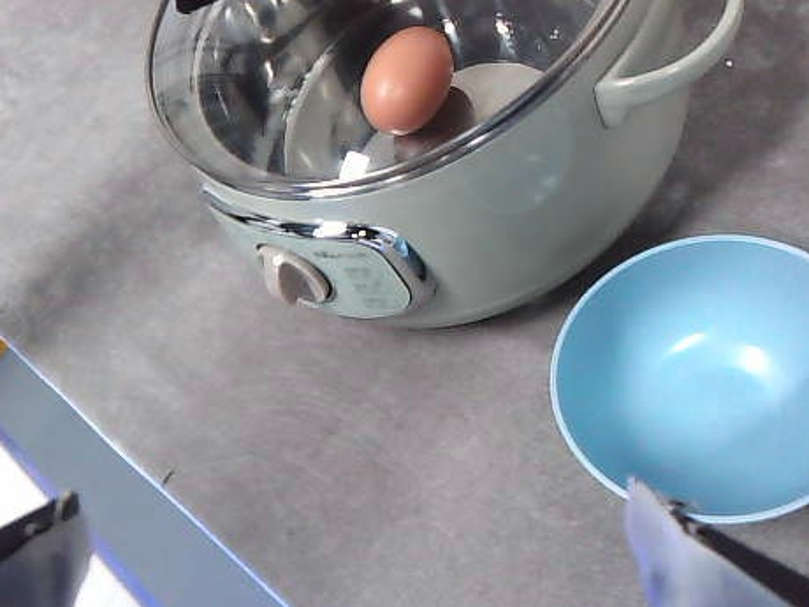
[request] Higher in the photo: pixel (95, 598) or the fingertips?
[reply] the fingertips
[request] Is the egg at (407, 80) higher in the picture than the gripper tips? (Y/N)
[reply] Y
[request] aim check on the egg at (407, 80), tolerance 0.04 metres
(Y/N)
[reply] N
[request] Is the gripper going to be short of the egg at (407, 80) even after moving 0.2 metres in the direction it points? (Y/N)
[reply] Y
